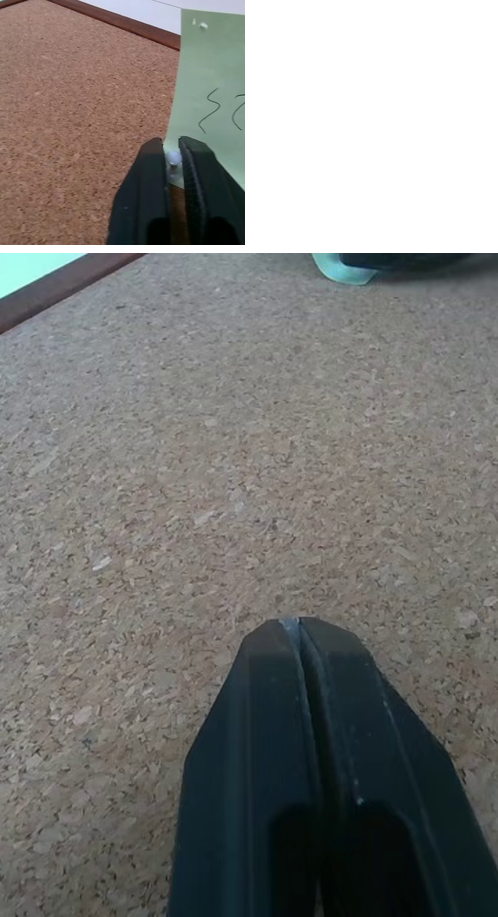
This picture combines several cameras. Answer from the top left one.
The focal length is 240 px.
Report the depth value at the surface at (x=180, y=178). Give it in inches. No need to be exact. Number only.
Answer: 4
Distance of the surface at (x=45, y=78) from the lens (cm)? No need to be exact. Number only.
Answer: 17
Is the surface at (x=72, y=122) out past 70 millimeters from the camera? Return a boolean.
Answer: true
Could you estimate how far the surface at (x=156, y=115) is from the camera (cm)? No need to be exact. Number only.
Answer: 13
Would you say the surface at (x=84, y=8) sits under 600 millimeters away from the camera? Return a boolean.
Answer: true
